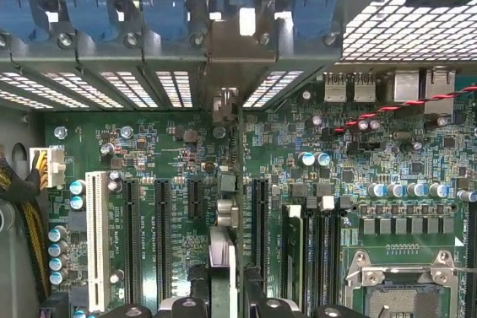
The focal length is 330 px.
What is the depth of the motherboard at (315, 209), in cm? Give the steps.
True size ≈ 27.5 cm
Opposite edges: (48, 191), (467, 220)
Size in the image = sqrt((467 - 48)^2 + (220 - 191)^2) = 420 px
Distance from the camera = focal length * true size / size in the image = 330 * 27.5 / 420 = 21.6 cm
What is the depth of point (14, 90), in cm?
14.3
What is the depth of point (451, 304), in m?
0.219
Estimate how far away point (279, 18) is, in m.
0.102
